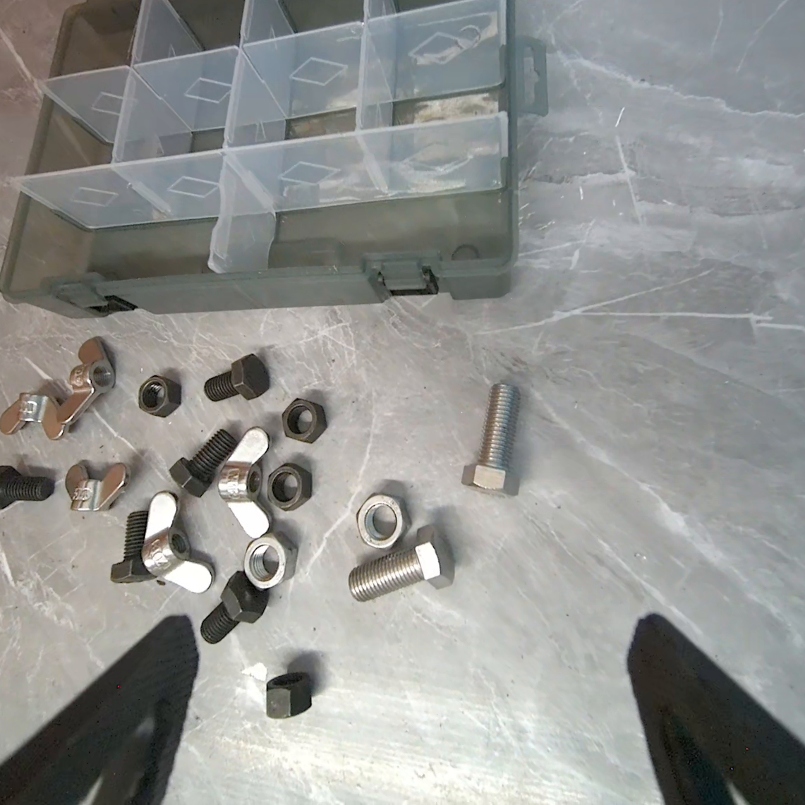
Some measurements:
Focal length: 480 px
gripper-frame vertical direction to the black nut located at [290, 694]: Down.
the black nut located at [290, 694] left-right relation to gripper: Left.
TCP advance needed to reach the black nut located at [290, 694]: 2.8 in.
